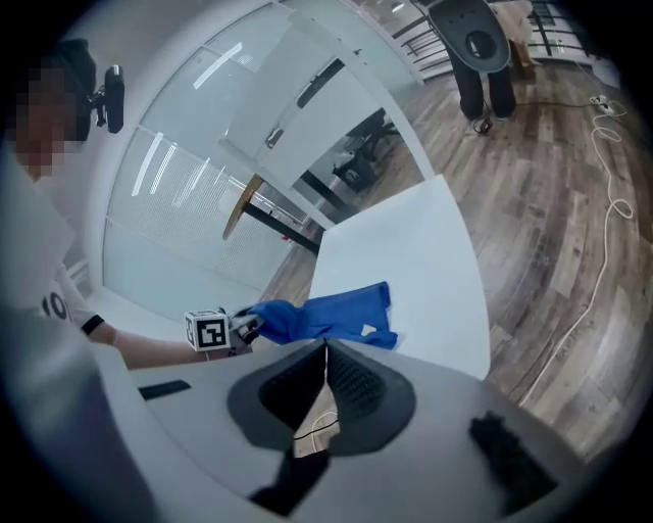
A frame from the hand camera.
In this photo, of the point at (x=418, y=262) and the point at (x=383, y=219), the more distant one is the point at (x=383, y=219).
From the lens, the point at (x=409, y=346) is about 20.4 cm away.
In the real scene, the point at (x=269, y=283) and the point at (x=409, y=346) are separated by 207.3 cm, point to point.
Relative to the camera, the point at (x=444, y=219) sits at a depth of 23.7 cm.
